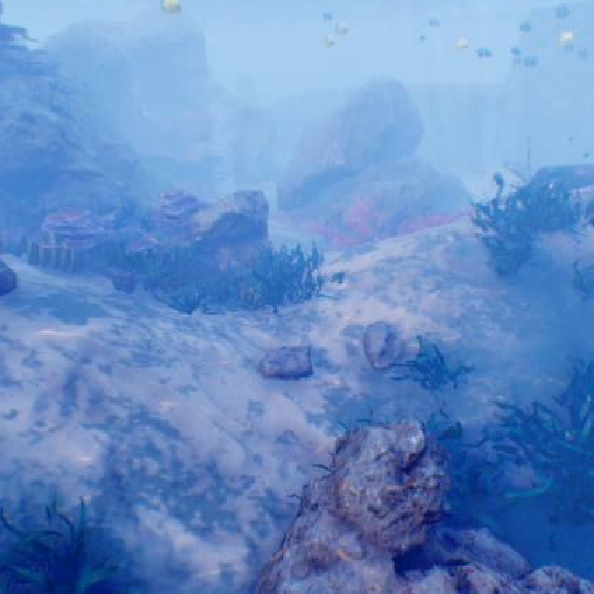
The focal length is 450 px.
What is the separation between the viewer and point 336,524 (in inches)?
184

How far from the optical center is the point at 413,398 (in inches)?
338

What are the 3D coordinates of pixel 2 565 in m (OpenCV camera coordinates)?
(-3.12, 2.84, 4.60)

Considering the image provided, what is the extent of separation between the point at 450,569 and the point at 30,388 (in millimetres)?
5847

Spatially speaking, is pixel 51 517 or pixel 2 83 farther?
pixel 2 83

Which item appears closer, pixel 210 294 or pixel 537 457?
pixel 537 457

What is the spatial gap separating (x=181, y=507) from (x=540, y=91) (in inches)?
1421

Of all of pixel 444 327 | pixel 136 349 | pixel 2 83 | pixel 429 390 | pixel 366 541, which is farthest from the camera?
pixel 2 83

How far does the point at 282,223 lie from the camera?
20417 mm

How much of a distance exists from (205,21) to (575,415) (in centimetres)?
6158

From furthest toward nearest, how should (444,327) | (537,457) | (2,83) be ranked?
(2,83) > (444,327) > (537,457)

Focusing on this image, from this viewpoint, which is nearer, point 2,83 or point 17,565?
point 17,565

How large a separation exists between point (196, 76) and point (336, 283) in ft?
87.8

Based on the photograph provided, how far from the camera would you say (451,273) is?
35.2 feet

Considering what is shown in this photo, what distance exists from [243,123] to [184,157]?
556cm

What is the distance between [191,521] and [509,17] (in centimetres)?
6052

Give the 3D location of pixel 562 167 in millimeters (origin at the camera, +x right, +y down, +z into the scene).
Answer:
(8293, -4019, 14258)

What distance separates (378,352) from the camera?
30.1ft

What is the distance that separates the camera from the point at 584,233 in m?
10.7

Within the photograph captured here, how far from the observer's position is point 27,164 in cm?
1326

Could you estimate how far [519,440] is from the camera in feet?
25.2

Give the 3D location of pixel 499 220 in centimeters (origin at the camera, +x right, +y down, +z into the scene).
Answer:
(552, -206, 1236)

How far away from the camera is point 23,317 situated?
295 inches
